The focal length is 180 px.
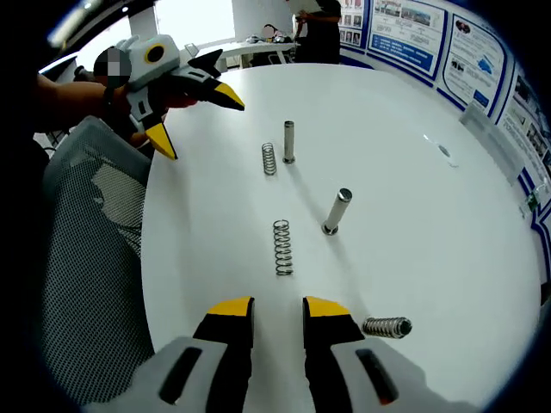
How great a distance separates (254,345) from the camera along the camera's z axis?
0.123m

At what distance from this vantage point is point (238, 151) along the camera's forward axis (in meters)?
0.251

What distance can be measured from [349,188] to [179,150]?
273 millimetres

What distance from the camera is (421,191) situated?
0.208 meters

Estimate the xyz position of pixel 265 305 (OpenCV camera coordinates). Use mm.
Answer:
(-12, 80, 143)

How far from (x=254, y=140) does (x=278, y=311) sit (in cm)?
23.5

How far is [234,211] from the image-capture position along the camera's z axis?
7.68 inches

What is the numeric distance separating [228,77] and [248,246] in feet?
2.041

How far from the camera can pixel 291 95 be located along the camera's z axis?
363 mm

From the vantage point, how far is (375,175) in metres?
0.221

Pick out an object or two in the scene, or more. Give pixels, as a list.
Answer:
- mesh chair (87,216)

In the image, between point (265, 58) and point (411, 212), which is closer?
point (411, 212)

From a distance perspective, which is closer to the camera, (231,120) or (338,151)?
(338,151)

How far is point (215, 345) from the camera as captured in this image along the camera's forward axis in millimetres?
61

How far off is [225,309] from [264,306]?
5.8 centimetres

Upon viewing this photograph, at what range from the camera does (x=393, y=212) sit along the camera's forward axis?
0.190 meters

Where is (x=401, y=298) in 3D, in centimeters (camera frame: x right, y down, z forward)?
(12.2, 8.6, 13.6)

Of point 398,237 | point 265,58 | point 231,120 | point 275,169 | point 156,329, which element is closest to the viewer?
point 156,329
